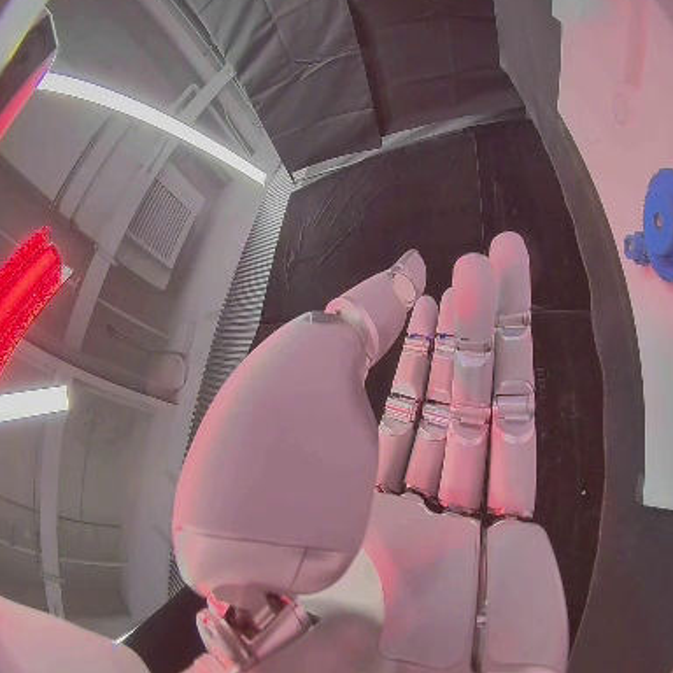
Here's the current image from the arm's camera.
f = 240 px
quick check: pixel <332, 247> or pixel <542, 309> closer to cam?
pixel <542, 309>
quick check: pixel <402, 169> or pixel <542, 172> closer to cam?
pixel <542, 172>
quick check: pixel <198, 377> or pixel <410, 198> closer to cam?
pixel <410, 198>
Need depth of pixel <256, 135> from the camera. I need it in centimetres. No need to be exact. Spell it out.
two hundred twenty-four centimetres
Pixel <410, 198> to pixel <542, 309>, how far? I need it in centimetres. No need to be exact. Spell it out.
sixty-eight centimetres
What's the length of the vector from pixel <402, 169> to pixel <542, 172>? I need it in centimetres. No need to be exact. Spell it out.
sixty-seven centimetres
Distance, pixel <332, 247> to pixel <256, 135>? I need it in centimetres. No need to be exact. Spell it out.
one hundred ninety-five centimetres
